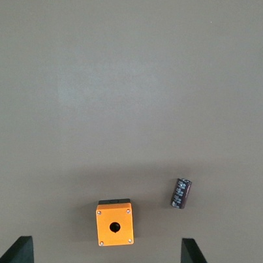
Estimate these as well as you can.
The distance separating the small dark ribbed block near column 181, row 193 from the fingertips is 40.3 centimeters.
